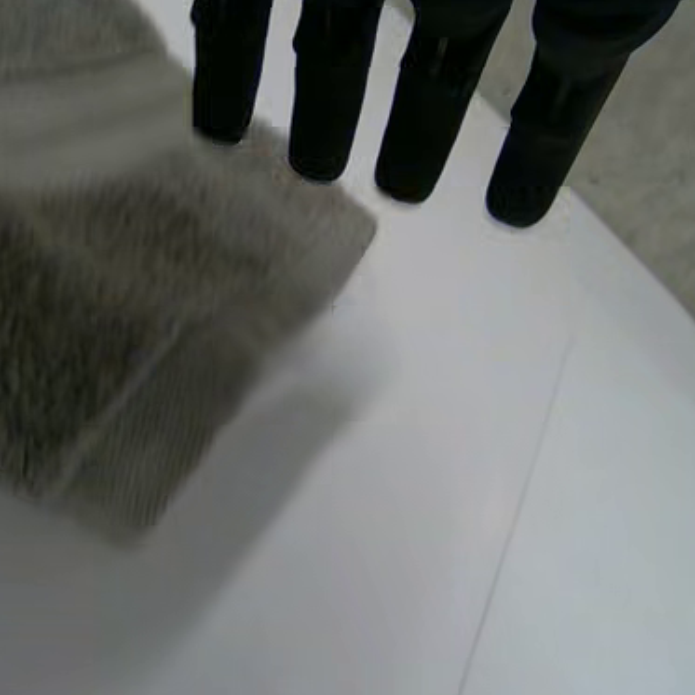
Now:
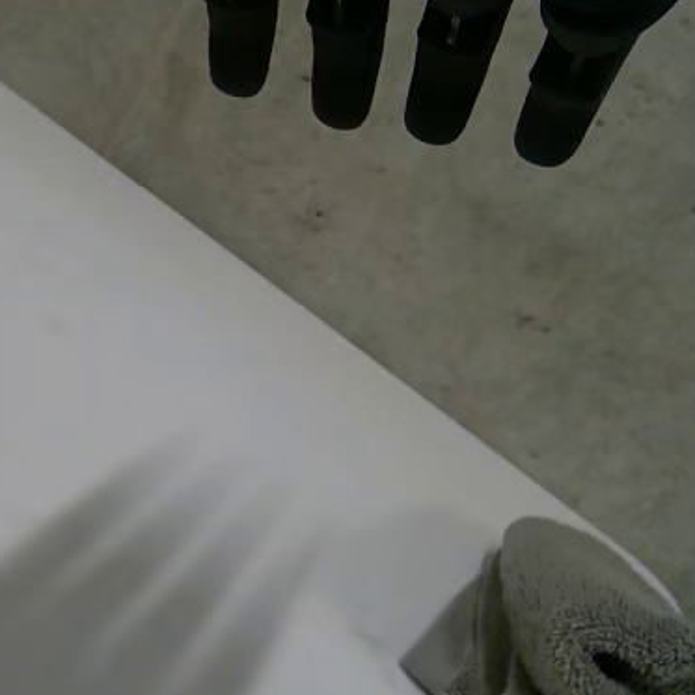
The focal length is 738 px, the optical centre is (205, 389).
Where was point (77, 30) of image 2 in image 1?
out of view
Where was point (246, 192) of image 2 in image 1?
out of view
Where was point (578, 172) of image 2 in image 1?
out of view
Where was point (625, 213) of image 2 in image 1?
out of view
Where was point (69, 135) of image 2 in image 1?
out of view
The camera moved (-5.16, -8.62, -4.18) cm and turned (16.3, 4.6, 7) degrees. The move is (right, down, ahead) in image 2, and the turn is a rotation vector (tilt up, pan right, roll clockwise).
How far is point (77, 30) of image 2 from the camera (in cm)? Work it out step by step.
Same point in image 1: out of view, so can't triangulate
Depth by eye ~ 71.6 cm
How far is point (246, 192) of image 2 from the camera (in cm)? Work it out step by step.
Same point in image 1: out of view, so can't triangulate
Depth by eye ~ 69.2 cm
